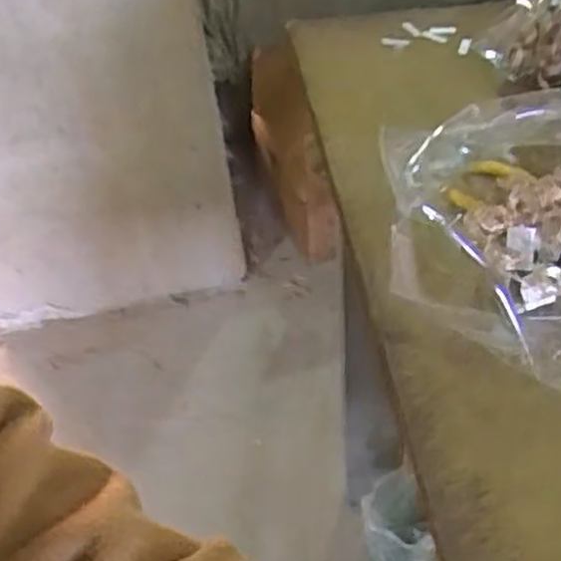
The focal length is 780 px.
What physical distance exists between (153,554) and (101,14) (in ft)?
2.861

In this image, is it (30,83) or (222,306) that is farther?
(222,306)

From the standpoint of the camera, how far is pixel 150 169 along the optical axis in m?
1.179

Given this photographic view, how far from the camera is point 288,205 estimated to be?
1.424m

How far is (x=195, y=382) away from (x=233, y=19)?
1.900 ft

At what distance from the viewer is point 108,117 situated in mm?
1118

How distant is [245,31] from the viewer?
1.305 m

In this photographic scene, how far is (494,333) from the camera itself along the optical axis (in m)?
0.443

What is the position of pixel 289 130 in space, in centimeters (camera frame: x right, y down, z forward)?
(2.0, -26.3, 144.5)

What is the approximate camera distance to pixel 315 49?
0.675 m

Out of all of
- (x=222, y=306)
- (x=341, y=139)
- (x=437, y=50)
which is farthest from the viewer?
(x=222, y=306)

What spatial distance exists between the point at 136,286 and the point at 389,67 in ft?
2.604

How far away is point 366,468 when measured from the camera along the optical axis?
3.380 feet

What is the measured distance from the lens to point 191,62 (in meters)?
1.098

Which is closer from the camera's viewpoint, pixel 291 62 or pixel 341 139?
pixel 341 139

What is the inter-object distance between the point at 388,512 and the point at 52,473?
0.715 metres

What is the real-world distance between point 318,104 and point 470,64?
0.137 metres

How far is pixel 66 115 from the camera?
111.4 centimetres

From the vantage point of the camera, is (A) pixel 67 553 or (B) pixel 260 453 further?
(B) pixel 260 453

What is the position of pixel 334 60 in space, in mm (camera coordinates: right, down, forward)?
(47, -180, 677)

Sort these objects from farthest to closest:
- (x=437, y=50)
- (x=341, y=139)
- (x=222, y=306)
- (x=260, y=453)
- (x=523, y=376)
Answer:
(x=222, y=306)
(x=260, y=453)
(x=437, y=50)
(x=341, y=139)
(x=523, y=376)

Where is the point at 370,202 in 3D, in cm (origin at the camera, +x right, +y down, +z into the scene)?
(6.3, -5.3, 54.9)

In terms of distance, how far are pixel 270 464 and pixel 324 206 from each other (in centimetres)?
45.0
